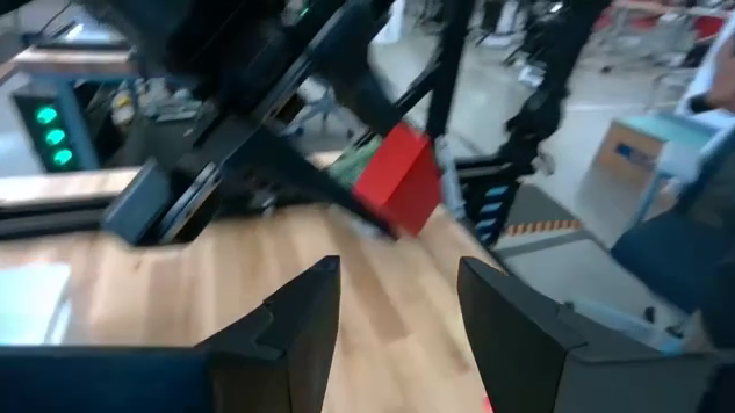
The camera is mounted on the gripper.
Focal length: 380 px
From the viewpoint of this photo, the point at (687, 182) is 1126 mm away.
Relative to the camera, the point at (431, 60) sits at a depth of 627 mm.
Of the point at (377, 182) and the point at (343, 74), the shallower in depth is the point at (377, 182).
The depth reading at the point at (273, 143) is 159 mm.
